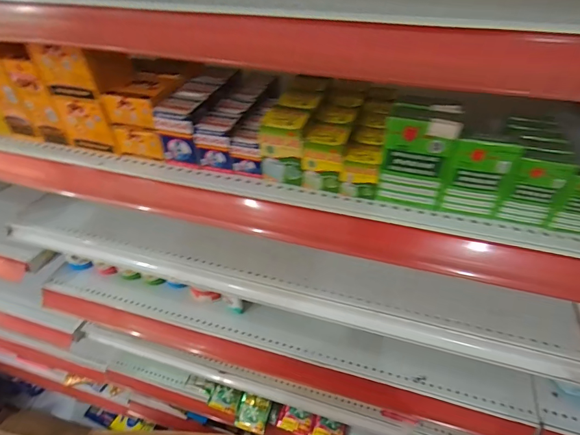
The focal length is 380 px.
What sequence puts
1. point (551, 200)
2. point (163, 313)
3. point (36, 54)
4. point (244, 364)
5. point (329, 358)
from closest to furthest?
1. point (551, 200)
2. point (36, 54)
3. point (329, 358)
4. point (163, 313)
5. point (244, 364)

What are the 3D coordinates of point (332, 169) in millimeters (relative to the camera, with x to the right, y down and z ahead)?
(43, -49, 383)

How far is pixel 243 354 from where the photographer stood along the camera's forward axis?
2.683 feet

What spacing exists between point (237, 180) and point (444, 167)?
0.722 feet

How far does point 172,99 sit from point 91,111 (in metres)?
0.09

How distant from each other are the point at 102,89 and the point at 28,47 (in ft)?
0.27

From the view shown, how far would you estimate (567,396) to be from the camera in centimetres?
54.8

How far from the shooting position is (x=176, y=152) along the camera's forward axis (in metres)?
0.44

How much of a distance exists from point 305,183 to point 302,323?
0.33m

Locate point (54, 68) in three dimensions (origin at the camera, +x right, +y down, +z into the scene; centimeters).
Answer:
(-25.9, -16.4, 41.4)

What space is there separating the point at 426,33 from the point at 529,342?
0.38 m

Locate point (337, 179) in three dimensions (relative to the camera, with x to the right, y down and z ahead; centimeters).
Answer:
(4.9, -4.0, 39.1)

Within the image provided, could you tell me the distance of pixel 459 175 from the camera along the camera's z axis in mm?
347

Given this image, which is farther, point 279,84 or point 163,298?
point 163,298

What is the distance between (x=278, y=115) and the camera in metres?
0.38

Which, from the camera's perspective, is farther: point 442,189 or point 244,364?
point 244,364

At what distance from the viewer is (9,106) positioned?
47.6cm

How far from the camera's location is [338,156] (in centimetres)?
37.4

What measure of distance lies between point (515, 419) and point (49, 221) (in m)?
0.81

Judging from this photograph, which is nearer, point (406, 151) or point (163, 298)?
point (406, 151)

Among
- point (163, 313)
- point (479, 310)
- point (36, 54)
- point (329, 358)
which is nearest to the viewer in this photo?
point (36, 54)

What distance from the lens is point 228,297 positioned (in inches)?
26.65

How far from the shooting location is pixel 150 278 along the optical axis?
0.71 meters
